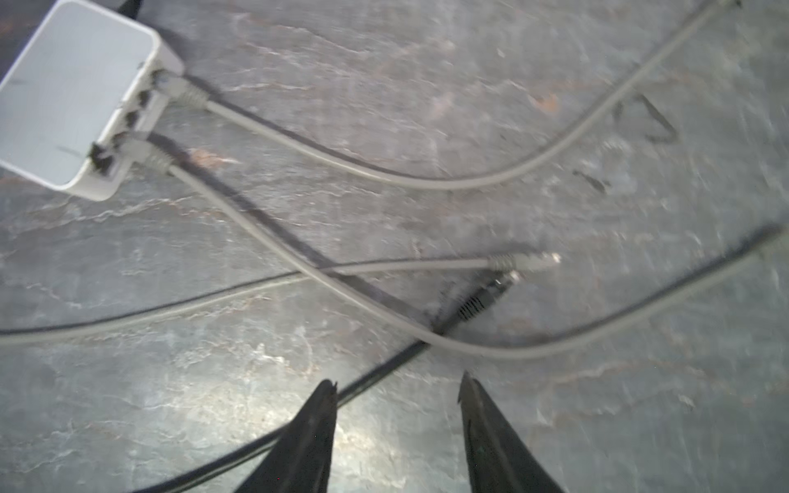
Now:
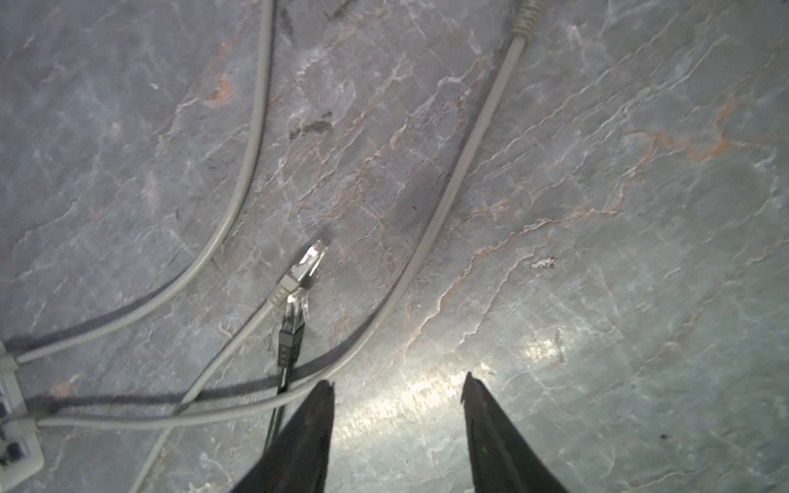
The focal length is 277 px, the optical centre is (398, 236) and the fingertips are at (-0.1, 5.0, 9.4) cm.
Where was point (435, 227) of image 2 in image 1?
[633, 317]
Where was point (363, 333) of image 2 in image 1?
[528, 347]
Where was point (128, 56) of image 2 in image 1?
[497, 21]
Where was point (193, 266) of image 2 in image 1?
[431, 182]
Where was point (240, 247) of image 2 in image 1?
[480, 203]
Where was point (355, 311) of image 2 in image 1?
[535, 323]
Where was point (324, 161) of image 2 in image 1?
[586, 208]
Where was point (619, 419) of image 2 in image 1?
out of view
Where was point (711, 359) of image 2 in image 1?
out of view
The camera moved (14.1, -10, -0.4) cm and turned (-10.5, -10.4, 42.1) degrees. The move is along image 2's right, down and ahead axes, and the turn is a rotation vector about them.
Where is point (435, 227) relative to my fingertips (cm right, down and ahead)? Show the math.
Same point in image 1: (633, 317)
Lens distortion: small
Corrected for the turn = (633, 317) rotated by (10.5, 10.4, -42.1) degrees = (713, 42)
Parallax in x = 713 - 435 = 278 px
Pixels from centre = 713 - 398 = 315 px
Depth = (focal length * move right - pixels from centre * move ahead) / parallax = (277 * 14.1 - 315 * (-0.4)) / 278 = (3905.7 - (-126)) / 278 = 4031.7 / 278 = 14.5 cm
Right of the camera = (x - centre x) * depth / focal length = (435 - 398) * 14.5 / 277 = 1.9 cm
Down from the camera = (y - centre y) * depth / focal length = (227 - 236) * 14.5 / 277 = -0.5 cm
Offset = (right, down, depth) - fingertips = (1.9, -0.5, 14.5) - (-0.1, 5.0, 9.4) = (2.0, -5.5, 5.1) cm
Would the fingertips close on that exact spot? no
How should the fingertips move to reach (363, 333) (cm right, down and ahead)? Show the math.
Same point in image 1: (528, 347)
Lens distortion: small
Corrected for the turn = (528, 347) rotated by (10.5, 10.4, -42.1) degrees = (617, 162)
Parallax in x = 617 - 363 = 254 px
Pixels from centre = 617 - 398 = 219 px
Depth = (focal length * move right - pixels from centre * move ahead) / parallax = (277 * 14.1 - 219 * (-0.4)) / 254 = (3905.7 - (-87.6)) / 254 = 3993.3 / 254 = 15.7 cm
Right of the camera ~ -2.0 cm
Down from the camera ~ 5.1 cm
Offset = (right, down, depth) - fingertips = (-2.0, 5.1, 15.7) - (-0.1, 5.0, 9.4) = (-1.9, 0.1, 6.3) cm
Would the fingertips close on that exact spot? no
